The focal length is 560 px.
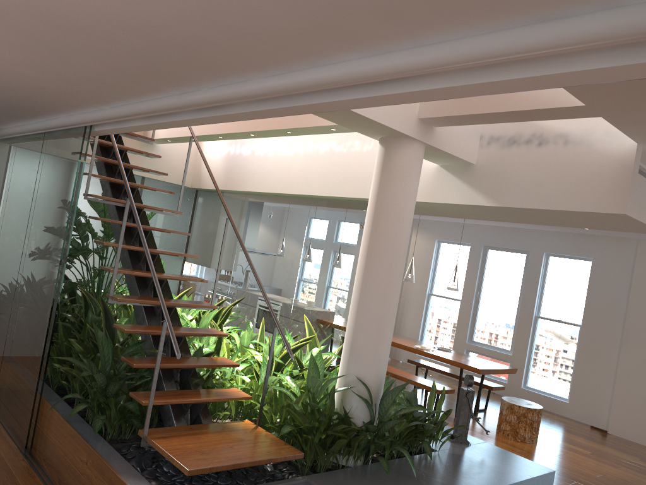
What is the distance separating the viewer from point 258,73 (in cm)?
217

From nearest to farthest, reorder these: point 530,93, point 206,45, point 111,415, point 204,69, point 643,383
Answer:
point 206,45, point 204,69, point 530,93, point 111,415, point 643,383

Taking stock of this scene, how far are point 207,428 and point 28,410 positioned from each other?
1399mm

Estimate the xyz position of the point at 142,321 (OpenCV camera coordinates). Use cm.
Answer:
(-126, 55, 390)

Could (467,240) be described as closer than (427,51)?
No

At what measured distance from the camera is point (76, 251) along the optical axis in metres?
5.61

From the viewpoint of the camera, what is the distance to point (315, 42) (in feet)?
5.73

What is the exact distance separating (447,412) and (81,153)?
3263 millimetres

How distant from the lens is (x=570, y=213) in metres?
3.77

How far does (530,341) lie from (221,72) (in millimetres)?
7727

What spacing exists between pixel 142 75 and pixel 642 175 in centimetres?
345

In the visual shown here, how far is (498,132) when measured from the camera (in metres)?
4.15

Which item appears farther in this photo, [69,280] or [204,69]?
[69,280]

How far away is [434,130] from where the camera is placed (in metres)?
3.88

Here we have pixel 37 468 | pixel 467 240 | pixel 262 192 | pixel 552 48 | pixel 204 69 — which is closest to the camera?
pixel 552 48

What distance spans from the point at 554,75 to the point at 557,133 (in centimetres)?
256

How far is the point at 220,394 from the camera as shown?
12.0 feet

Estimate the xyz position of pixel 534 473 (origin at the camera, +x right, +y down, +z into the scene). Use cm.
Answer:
(158, 172, 418)

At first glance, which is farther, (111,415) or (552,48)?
(111,415)

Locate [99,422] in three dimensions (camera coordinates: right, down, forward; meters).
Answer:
(-1.33, 1.08, 3.34)

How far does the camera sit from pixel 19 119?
4.53m

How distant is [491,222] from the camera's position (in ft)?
24.9

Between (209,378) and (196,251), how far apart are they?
373 cm
